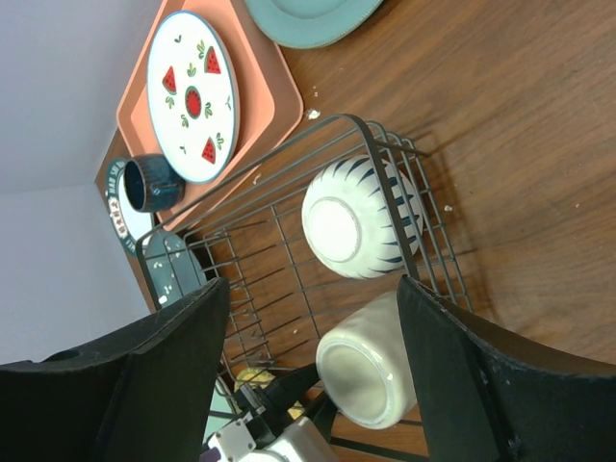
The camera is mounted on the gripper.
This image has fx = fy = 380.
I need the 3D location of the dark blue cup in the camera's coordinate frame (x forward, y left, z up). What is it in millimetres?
521, 221, 68

